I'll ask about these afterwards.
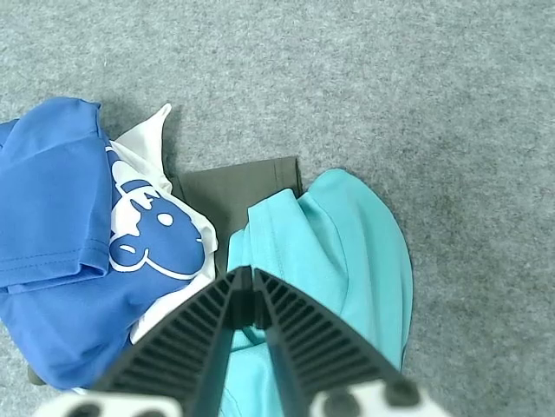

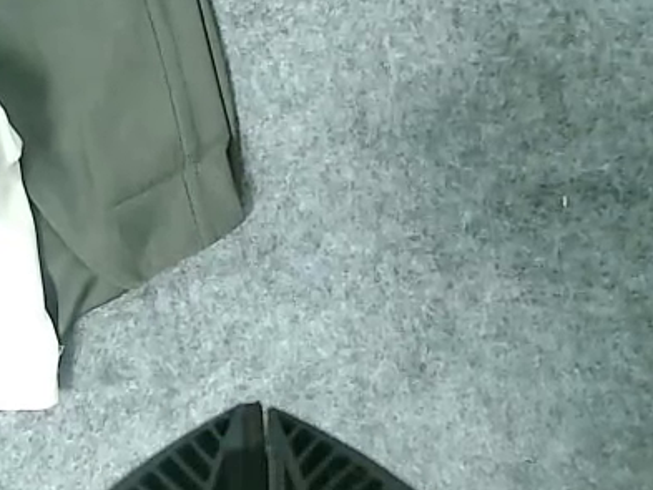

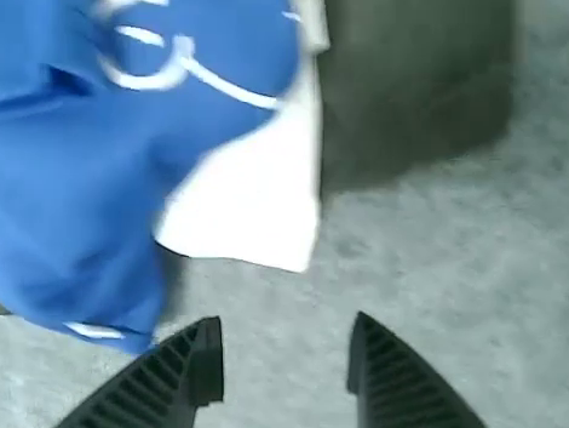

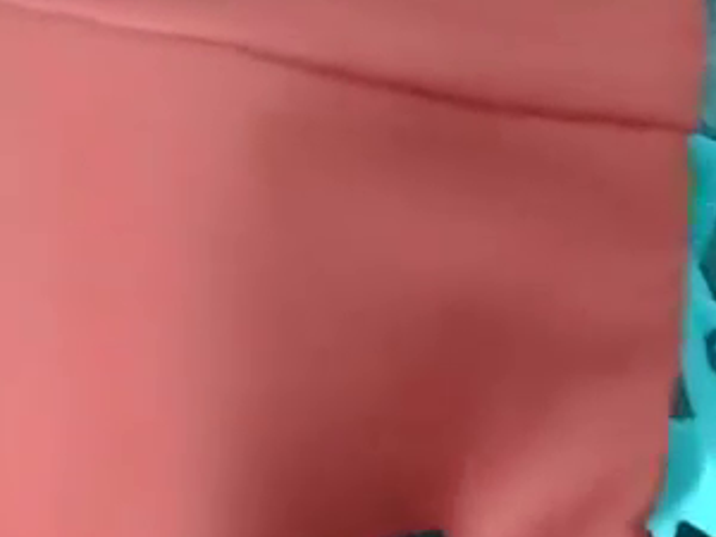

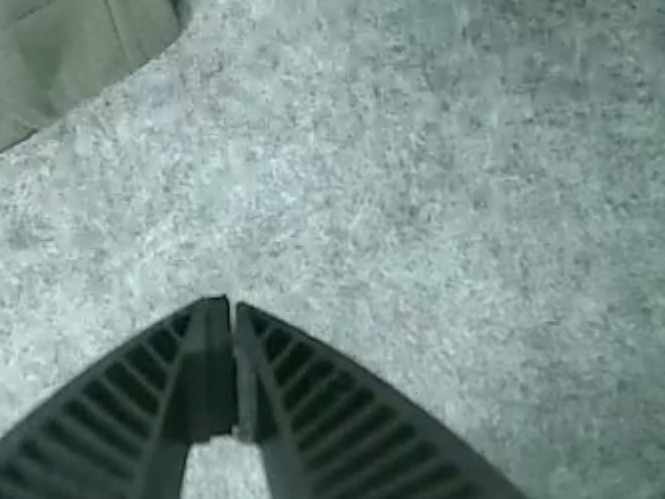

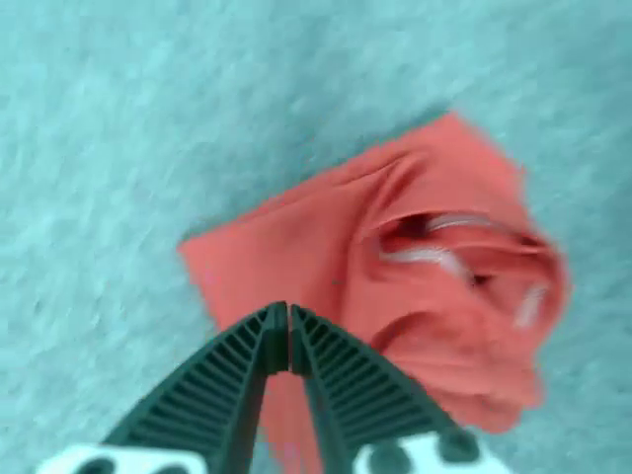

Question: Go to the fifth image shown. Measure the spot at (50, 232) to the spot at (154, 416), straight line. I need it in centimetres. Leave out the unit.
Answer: 13.0

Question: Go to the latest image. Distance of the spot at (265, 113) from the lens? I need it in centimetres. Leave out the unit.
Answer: 20.2

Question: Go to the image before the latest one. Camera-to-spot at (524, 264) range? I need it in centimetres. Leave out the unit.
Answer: 23.3

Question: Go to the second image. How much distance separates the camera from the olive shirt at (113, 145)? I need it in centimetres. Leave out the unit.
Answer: 22.5

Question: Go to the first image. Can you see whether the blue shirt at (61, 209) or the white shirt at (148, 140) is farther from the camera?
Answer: white shirt

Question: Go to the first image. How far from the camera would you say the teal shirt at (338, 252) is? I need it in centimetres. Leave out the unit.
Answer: 26.9

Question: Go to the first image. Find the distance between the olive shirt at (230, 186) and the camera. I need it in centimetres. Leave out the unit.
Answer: 30.1

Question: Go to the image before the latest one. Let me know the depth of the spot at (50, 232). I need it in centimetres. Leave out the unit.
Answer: 22.5

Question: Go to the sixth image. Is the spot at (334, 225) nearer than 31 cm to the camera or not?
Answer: yes

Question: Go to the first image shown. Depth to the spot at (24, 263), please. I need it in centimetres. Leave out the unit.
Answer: 22.0

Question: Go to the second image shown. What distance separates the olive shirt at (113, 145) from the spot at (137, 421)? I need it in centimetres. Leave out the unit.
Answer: 8.7

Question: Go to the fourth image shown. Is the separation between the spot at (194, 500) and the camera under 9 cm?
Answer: no

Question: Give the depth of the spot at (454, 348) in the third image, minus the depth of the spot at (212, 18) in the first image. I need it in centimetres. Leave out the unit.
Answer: -11.3

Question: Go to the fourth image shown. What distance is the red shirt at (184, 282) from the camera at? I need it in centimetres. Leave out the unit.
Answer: 14.6

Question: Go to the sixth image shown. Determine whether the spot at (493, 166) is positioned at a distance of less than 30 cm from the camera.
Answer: yes

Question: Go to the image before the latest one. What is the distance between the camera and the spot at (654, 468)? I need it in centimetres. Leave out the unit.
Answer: 25.2

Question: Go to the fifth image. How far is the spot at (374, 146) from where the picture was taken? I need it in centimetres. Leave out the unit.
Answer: 22.2

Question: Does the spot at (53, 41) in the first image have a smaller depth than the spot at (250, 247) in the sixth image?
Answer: no

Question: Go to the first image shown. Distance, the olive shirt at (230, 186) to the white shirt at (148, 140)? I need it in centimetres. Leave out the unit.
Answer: 7.1

